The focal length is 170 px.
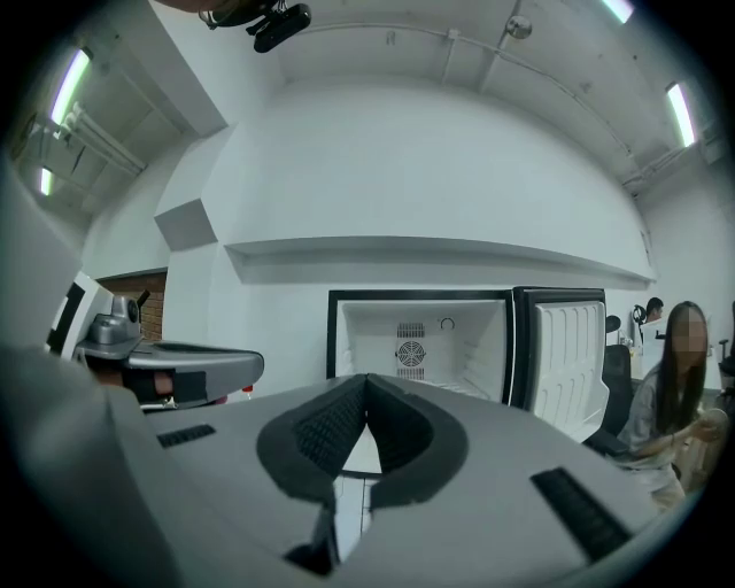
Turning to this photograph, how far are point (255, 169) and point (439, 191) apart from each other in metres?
0.87

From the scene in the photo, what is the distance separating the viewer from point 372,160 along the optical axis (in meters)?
0.65

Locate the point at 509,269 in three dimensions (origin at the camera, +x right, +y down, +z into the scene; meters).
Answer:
(0.711, -0.112, 0.725)

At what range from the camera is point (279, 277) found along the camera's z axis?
0.74 metres

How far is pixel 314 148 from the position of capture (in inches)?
26.37

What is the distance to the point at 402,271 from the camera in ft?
2.40

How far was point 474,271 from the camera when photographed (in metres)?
0.73

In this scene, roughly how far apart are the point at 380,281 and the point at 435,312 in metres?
0.28

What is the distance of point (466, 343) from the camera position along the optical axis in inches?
18.44

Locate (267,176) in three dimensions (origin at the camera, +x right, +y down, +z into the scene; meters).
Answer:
(-0.468, -0.537, 0.652)

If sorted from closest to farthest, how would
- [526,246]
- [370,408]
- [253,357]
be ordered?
[370,408] < [253,357] < [526,246]

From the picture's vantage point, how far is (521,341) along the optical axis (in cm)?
27.2

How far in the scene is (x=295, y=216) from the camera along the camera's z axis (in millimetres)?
618

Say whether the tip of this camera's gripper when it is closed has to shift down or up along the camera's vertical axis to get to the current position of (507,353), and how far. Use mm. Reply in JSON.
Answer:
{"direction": "down", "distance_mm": 80}

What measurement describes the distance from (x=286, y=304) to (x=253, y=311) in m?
0.18

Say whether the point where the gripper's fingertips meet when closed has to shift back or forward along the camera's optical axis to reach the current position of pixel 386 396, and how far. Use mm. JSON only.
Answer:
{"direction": "back", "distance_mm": 23}

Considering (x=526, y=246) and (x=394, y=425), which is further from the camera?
(x=526, y=246)

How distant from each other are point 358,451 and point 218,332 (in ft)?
2.26

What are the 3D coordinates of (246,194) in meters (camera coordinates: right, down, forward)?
(-0.559, -0.448, 0.642)

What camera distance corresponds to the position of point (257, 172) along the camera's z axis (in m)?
0.66

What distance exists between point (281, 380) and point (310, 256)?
0.57 m

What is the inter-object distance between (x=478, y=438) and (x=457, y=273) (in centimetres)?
78.9

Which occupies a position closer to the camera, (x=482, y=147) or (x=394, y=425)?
(x=394, y=425)

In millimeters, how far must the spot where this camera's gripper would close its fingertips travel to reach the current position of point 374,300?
252

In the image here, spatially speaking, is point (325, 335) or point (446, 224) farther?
point (325, 335)

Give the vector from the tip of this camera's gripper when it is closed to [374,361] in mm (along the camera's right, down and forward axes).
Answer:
(31, 170, 426)

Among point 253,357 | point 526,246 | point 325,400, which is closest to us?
point 325,400
